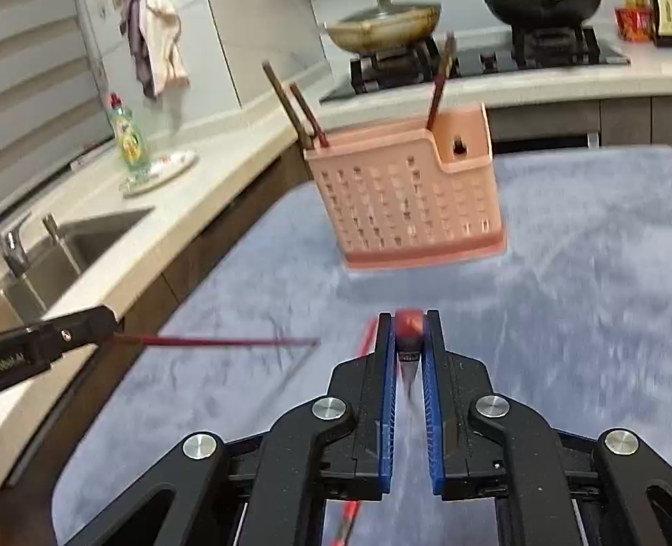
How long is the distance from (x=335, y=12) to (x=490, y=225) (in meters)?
1.214

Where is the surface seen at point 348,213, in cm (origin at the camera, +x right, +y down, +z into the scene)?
(1.3, -6.3, 44.1)

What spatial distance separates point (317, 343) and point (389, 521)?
7.73 inches

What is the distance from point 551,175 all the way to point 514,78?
37.1 centimetres

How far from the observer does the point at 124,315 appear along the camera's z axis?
525 mm

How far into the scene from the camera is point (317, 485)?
0.068 m

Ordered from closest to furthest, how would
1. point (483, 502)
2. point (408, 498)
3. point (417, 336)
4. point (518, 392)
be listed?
point (417, 336), point (483, 502), point (408, 498), point (518, 392)

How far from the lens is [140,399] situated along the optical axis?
41.4cm

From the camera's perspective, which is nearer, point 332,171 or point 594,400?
point 594,400

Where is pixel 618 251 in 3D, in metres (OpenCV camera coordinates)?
(0.278, -0.015, 0.345)

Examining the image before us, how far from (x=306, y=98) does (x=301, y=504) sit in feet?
3.823

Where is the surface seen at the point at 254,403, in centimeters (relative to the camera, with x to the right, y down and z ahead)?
(-7.7, 11.9, 36.4)

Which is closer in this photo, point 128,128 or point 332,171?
point 332,171

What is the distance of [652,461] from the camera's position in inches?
2.11

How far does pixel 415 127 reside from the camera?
0.414m

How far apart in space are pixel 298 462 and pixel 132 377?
46.1 centimetres

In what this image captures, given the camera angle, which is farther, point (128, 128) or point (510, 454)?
point (128, 128)

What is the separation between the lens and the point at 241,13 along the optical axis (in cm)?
92.1

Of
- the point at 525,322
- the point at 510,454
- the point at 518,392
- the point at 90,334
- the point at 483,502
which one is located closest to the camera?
the point at 510,454

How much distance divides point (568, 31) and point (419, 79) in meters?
0.416

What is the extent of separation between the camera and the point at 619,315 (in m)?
0.288

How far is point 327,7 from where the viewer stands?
1.243 m

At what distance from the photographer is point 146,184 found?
81.1 centimetres
